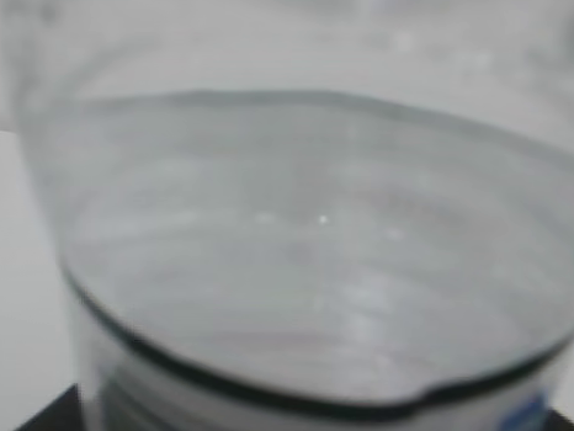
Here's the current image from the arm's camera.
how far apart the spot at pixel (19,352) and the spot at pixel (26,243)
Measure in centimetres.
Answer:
10.1 centimetres.
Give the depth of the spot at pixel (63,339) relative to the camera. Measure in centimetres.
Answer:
32.4 centimetres.
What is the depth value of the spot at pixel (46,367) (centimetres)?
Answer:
30.6 centimetres.
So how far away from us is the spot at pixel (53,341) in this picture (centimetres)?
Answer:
32.2 centimetres.
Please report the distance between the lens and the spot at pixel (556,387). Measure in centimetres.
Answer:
30.5 centimetres.
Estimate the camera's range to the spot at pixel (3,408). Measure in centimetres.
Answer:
28.4 centimetres.
